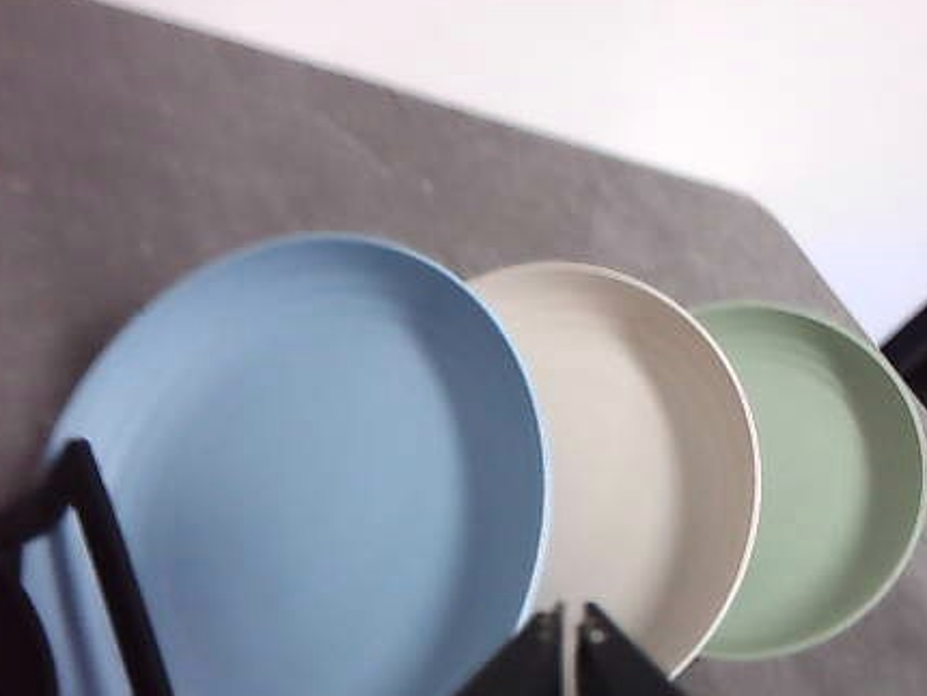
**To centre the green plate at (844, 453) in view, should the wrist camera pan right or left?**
Right.

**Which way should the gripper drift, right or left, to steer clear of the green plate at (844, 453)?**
Left.

